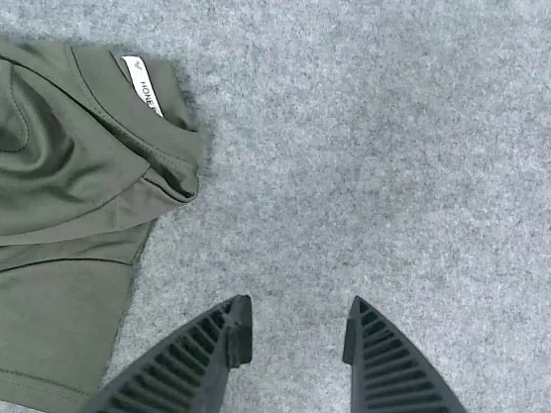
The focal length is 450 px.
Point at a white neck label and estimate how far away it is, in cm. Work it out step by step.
Pixel: (145, 83)
Opposite edges: (131, 56), (154, 110)
Apparent size = sqrt((154 - 131)^2 + (110 - 56)^2) = 59 px
Physical size: about 3.3 cm
Depth = focal length * physical size / apparent size = 450 * 3.3 / 59 = 25.2 cm
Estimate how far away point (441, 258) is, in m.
0.323
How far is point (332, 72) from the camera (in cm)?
29.8
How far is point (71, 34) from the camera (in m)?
0.263
